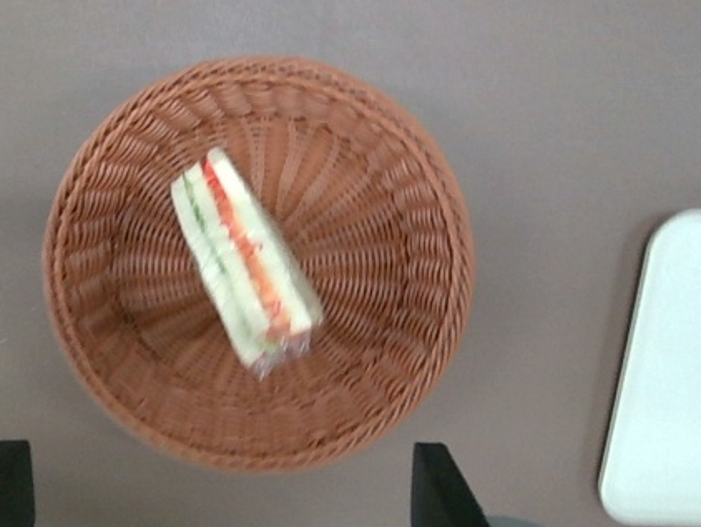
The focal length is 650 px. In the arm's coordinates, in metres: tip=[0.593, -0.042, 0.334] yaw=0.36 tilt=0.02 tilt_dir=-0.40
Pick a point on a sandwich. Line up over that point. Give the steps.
Sandwich: pixel (241, 263)
Where the gripper would land: (246, 262)
Gap right in the picture ≈ -0.003 m
Gap up in the picture ≈ -0.002 m
Picture right, in the arm's axes = (cos(yaw), sin(yaw)) = (cos(0.36), sin(0.36)) = (0.936, 0.352)
Picture up, in the arm's axes = (-sin(yaw), cos(yaw)) = (-0.352, 0.936)
Move = gap right × picture right + gap up × picture up = -0.003 × (0.936, 0.352) + (-0.002) × (-0.352, 0.936) = (-0.002, -0.003) m
Target = tip + move = (0.593, -0.042) + (-0.002, -0.003) = (0.591, -0.045) m
Length of the move = √((-0.002)² + (-0.003)²) = 0.004 m
Already lined up (within 0.02 m)? 0.004 < 0.02, so yes
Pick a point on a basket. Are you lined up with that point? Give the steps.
Basket: pixel (404, 338)
Where the gripper would land: (246, 262)
Gap right in the picture ≈ 0.114 m
Gap up in the picture ≈ -0.076 m
Picture right, in the arm's axes = (cos(yaw), sin(yaw)) = (cos(0.36), sin(0.36)) = (0.936, 0.352)
Picture up, in the arm's axes = (-sin(yaw), cos(yaw)) = (-0.352, 0.936)
Move = gap right × picture right + gap up × picture up = 0.114 × (0.936, 0.352) + (-0.076) × (-0.352, 0.936) = (0.133, -0.031) m
Target = tip + move = (0.593, -0.042) + (0.133, -0.031) = (0.726, -0.073) m
Length of the move = √(0.133² + (-0.031)²) = 0.137 m
Lined up (within 0.02 m)? 0.137 ≥ 0.02, so no
